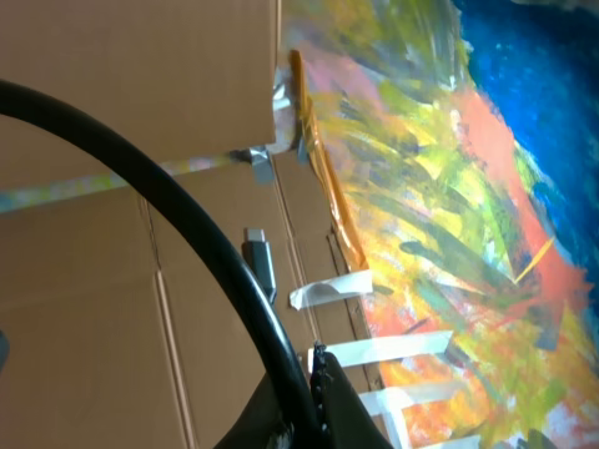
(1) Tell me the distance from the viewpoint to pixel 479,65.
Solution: 1063 mm
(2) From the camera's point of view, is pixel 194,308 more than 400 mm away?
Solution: yes
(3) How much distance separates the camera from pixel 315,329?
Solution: 903 mm
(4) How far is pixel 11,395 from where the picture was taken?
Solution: 838 mm
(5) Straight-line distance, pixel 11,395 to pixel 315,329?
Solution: 638 mm
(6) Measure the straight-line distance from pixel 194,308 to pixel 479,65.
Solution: 953 mm
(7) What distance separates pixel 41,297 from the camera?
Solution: 886 mm
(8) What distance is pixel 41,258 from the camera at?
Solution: 905 mm
